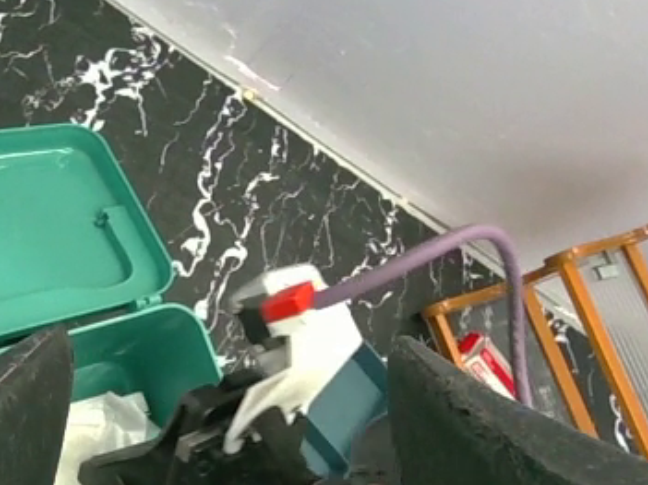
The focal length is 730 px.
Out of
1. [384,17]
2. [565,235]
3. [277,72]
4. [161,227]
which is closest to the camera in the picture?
[161,227]

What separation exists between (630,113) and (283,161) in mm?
343

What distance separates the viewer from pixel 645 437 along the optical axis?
0.677 meters

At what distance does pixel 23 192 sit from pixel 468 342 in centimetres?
49.8

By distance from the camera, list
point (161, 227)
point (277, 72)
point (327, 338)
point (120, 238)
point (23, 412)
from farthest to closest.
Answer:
point (277, 72), point (161, 227), point (120, 238), point (327, 338), point (23, 412)

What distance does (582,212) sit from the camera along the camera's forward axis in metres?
0.857

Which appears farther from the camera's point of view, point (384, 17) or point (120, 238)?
point (384, 17)

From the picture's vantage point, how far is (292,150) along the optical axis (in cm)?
78.1

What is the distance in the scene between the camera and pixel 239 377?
12.63 inches

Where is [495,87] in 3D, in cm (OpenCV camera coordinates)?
(16.9, -15.4, 75.0)

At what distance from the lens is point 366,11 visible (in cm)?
70.8

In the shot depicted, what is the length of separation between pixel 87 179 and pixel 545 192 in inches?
20.70

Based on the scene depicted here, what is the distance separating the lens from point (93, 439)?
39.1cm

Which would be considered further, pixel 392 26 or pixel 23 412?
pixel 392 26

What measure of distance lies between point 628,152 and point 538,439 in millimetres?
754

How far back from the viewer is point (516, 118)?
774 millimetres

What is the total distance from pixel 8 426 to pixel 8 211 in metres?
0.415

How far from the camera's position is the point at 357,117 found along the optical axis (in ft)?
2.642

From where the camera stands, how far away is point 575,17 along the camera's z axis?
2.233 ft

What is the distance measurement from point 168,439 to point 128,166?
14.64 inches

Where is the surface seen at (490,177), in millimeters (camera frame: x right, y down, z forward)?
(183, -72, 839)

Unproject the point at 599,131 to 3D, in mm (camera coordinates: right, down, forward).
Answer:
(275, -111, 770)

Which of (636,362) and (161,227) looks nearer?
(161,227)
